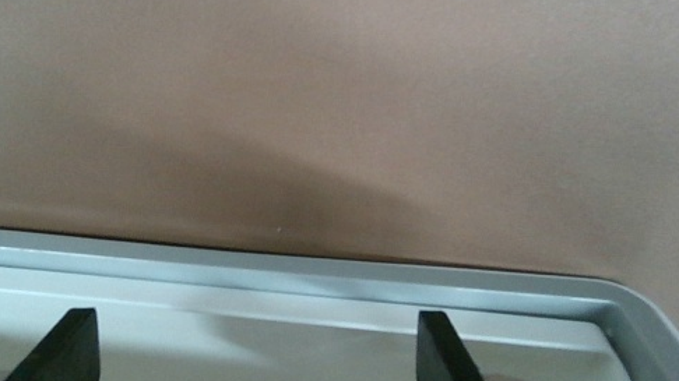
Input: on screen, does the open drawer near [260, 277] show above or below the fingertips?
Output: Above
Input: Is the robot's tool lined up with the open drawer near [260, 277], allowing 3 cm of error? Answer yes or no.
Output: Yes
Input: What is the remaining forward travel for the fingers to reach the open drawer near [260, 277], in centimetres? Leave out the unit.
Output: 1.9
